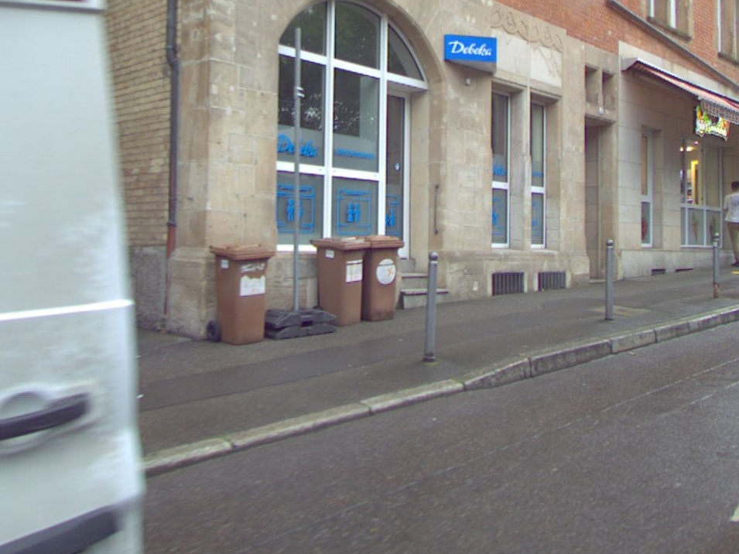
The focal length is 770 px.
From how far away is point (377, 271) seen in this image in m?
8.66

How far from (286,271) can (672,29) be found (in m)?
11.4

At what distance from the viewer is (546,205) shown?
1299cm

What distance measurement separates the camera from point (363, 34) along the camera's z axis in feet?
40.3

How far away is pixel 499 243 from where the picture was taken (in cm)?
1197

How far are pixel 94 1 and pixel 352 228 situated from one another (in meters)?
7.91

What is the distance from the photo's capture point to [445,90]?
10.4m

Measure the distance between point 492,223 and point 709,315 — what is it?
2881 millimetres

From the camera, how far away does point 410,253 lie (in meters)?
10.8

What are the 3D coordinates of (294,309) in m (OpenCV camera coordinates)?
(-0.78, 0.32, 7.89)

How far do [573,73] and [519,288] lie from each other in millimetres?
3710

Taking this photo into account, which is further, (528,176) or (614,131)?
(614,131)

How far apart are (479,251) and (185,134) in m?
4.88

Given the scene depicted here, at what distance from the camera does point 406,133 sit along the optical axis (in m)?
10.7

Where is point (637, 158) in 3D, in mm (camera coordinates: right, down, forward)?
(4888, -2148, 14917)

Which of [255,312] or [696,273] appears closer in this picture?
[255,312]

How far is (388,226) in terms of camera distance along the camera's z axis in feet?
34.6

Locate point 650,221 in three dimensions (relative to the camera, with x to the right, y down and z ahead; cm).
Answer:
(547, -109, 1604)

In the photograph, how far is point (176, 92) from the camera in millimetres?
7719

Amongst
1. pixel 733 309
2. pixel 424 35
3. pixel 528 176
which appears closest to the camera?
pixel 424 35

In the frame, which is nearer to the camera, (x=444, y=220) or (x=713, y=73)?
(x=444, y=220)

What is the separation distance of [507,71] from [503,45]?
0.38 meters

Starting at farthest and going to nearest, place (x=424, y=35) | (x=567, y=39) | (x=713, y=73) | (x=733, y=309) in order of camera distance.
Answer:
1. (x=713, y=73)
2. (x=567, y=39)
3. (x=733, y=309)
4. (x=424, y=35)
